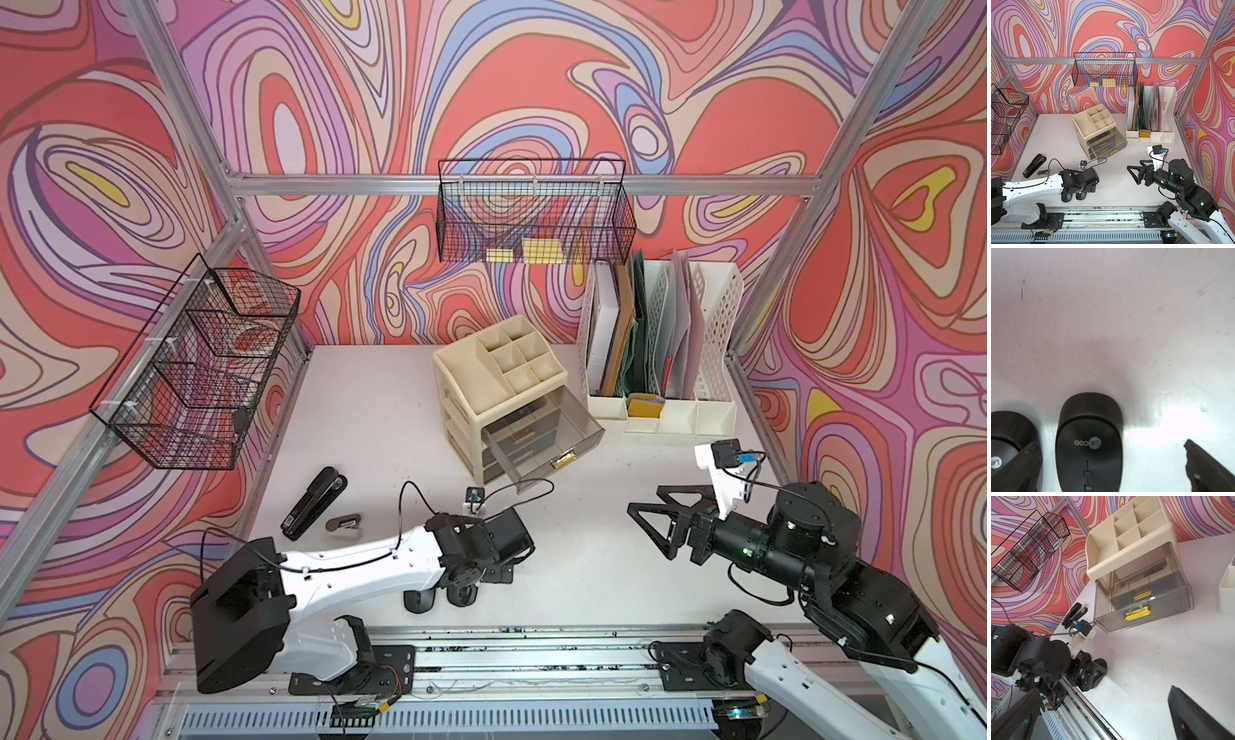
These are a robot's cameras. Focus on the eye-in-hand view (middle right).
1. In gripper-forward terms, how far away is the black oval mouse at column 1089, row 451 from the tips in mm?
18
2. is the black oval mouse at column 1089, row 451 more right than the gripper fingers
No.
